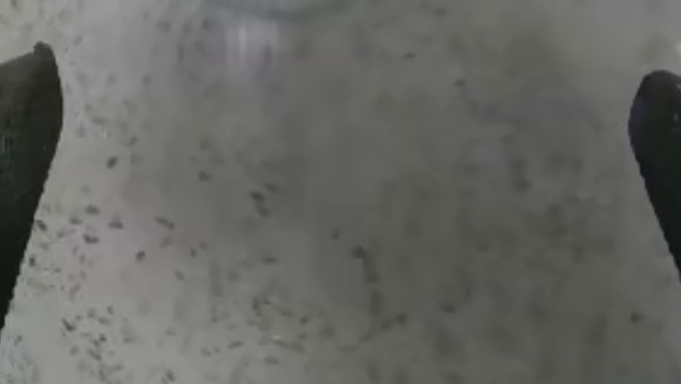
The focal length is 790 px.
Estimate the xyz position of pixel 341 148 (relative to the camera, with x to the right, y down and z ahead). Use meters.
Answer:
(0.000, -0.012, 0.207)

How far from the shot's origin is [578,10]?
218 mm

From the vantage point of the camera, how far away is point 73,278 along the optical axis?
0.197 meters

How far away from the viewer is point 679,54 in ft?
0.719

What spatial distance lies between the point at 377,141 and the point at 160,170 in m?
0.057

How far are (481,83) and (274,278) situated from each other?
0.076 m

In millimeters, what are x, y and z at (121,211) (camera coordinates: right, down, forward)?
(-57, 5, 200)

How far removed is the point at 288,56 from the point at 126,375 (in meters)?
0.092

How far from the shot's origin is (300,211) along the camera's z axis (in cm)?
20.4

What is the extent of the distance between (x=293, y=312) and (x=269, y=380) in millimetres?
17

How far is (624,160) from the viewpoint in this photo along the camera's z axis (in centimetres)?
21.4

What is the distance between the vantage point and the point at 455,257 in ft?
0.680

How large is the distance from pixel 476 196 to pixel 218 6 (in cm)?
8.6

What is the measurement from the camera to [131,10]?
0.674ft

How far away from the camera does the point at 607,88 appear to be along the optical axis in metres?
0.216

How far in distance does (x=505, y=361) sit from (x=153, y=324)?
89 millimetres

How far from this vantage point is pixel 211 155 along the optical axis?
0.668ft

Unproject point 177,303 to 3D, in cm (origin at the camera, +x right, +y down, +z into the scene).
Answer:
(-4.2, 2.8, 19.9)
